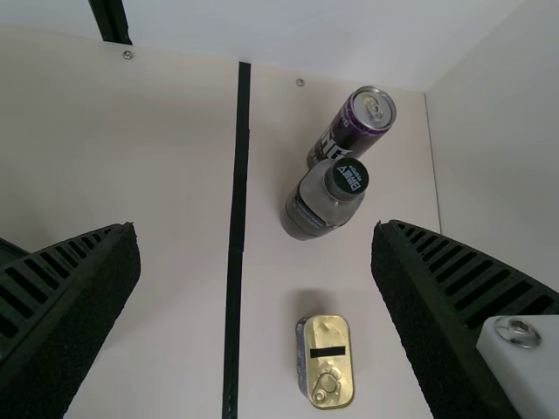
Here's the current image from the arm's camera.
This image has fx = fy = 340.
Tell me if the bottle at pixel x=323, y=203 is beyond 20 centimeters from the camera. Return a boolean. True
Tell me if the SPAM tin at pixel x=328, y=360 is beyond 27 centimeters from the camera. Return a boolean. True
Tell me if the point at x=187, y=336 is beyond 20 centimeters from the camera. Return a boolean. True
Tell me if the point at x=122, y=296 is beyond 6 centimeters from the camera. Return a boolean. True
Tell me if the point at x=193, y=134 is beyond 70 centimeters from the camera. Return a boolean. False
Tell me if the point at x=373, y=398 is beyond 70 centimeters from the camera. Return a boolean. False
